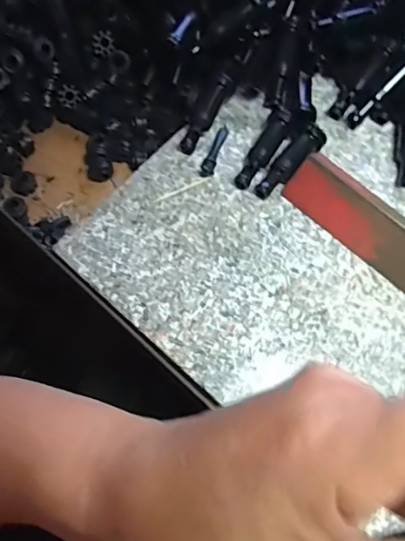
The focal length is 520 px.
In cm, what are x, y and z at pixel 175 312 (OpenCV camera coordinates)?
(-2.1, 3.1, 37.6)

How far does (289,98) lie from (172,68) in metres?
0.100

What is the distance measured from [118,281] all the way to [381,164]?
230mm

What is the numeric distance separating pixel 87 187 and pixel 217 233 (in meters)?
0.121

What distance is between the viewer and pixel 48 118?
46.1 centimetres

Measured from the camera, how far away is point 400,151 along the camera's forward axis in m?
0.438

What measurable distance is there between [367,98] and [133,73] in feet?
0.641

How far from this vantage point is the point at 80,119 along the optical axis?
0.454 metres

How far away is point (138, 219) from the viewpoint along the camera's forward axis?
1.327ft

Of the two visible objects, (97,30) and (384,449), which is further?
(97,30)

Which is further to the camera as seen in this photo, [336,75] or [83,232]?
[336,75]

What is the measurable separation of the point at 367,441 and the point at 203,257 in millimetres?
290

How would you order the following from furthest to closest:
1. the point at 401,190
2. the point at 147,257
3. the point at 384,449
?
the point at 401,190 > the point at 147,257 > the point at 384,449

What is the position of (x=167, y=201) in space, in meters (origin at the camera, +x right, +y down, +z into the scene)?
(-0.028, -0.053, 0.412)

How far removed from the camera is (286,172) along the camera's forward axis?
16.43 inches

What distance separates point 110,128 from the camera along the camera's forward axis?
0.448 metres

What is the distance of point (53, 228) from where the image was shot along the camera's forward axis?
1.370ft

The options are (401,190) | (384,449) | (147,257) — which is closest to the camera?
(384,449)

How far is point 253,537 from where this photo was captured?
0.117 metres

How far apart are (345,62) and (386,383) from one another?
0.851 feet

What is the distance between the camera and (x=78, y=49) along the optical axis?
45.2 cm

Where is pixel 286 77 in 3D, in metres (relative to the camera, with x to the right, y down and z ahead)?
(0.066, -0.154, 0.443)
